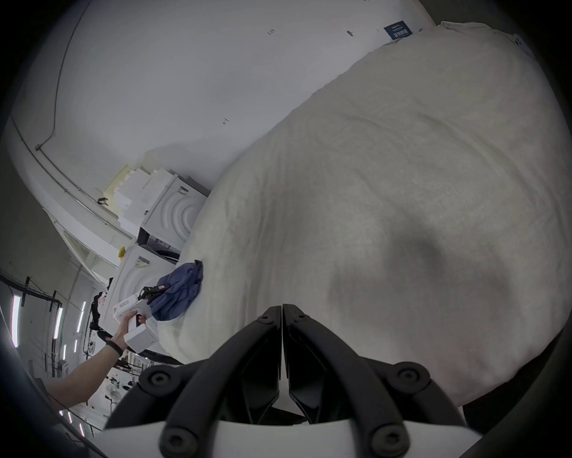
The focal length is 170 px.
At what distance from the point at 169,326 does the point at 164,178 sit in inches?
46.90

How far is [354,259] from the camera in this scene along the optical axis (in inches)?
6.97

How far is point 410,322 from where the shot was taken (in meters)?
0.106

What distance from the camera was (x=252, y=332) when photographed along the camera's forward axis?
72mm

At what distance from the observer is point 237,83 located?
0.802 m

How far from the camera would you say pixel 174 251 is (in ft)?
3.362

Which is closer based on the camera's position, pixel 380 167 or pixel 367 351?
pixel 367 351

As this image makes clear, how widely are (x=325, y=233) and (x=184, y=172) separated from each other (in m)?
1.550

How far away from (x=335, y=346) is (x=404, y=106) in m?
0.372

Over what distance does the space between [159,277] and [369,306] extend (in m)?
1.112

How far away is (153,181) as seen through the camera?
42.92 inches

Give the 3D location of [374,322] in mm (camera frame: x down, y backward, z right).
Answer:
(83, -128, 79)

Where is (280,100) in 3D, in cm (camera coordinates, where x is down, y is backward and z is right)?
(-79.5, -89.2, -3.3)

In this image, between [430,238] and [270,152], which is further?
[270,152]

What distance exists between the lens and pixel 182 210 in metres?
1.152

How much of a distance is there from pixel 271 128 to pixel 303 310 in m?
1.155

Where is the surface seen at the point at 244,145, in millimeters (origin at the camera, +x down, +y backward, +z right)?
(-603, -1151, -302)

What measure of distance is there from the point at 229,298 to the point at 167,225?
1.006 metres

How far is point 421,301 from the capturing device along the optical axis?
4.25 inches

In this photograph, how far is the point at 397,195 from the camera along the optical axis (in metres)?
0.171

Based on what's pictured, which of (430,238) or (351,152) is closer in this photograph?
(430,238)

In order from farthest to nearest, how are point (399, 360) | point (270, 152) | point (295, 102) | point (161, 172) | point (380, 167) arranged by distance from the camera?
point (161, 172), point (295, 102), point (270, 152), point (380, 167), point (399, 360)

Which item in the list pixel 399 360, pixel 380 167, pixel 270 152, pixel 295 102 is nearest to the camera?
pixel 399 360
